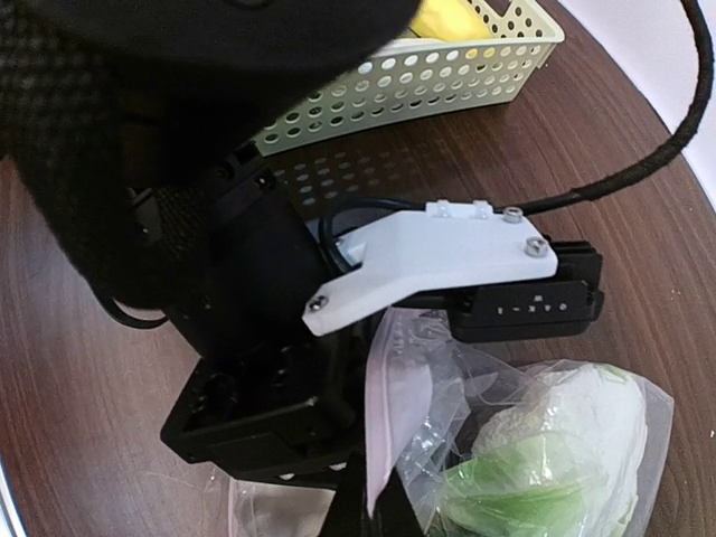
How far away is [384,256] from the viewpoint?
101 mm

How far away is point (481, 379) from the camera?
211 millimetres

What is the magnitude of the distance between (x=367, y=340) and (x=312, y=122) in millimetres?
170

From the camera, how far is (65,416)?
18.3cm

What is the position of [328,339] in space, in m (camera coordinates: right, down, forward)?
(-0.009, 0.019, 0.099)

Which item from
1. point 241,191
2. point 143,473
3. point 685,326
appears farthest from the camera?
point 685,326

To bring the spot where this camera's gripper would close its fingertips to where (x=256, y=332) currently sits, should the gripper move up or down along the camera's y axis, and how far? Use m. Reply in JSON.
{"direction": "up", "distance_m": 0.036}

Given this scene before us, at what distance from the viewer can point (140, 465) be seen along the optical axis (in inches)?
7.16

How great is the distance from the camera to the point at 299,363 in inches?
3.78

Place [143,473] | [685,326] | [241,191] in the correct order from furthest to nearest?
1. [685,326]
2. [143,473]
3. [241,191]

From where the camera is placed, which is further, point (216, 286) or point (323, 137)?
point (323, 137)

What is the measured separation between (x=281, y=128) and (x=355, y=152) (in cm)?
5.8

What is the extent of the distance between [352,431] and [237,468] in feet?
0.138

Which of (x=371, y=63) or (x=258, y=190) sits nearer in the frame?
(x=258, y=190)

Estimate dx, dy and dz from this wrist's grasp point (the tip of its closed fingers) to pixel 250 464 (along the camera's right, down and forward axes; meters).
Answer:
(-0.035, 0.004, 0.007)

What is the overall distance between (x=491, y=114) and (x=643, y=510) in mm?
342

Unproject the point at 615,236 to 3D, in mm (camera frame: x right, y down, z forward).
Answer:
(206, -24, 262)

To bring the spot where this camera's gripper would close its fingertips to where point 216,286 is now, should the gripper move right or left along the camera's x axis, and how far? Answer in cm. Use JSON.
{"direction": "left", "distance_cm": 4.1}

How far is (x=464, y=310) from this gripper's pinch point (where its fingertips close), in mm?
50

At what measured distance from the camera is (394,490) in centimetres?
7.1

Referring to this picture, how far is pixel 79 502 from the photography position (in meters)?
0.166

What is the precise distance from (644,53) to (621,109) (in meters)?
0.122

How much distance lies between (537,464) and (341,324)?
120mm

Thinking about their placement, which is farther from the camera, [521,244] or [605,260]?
[605,260]

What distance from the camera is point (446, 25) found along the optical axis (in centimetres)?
26.0

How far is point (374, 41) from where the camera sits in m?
0.040

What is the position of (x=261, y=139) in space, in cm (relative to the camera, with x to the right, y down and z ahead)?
(-6.5, -8.1, 22.7)
